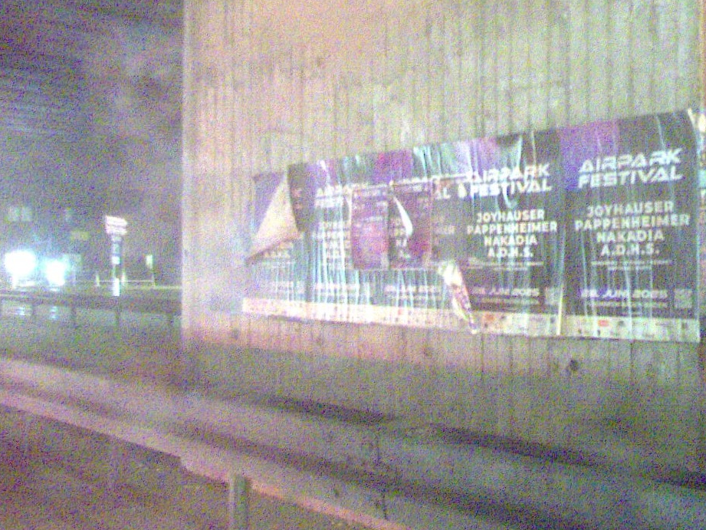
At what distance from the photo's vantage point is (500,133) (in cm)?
326

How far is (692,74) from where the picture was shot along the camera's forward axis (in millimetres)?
2575

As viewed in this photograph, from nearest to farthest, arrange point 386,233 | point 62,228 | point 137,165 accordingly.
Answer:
point 386,233, point 137,165, point 62,228

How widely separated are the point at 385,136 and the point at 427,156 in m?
0.27

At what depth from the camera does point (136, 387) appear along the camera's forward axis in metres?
9.31

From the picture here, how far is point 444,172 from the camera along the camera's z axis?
3513 millimetres

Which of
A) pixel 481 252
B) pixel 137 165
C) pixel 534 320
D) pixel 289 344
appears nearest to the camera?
pixel 534 320

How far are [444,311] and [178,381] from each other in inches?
268

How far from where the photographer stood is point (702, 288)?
256 centimetres

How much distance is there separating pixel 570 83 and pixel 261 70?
2167mm

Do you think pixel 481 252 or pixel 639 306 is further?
pixel 481 252

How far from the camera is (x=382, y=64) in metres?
3.86

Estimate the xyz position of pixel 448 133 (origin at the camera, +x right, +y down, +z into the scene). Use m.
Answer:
(0.44, -0.59, 3.49)

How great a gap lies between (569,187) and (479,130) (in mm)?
568

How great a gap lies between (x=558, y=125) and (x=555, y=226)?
0.41m

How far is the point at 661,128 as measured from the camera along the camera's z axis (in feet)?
8.77

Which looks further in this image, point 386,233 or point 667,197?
point 386,233

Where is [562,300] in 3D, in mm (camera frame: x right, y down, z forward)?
(846, 141, 3006)

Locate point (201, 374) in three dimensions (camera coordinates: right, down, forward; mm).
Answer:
(-1849, 1353, 10255)

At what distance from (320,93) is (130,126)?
17.6 m

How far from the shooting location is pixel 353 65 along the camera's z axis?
13.2ft

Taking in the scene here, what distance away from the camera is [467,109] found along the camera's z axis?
342 centimetres

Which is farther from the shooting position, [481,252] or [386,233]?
[386,233]
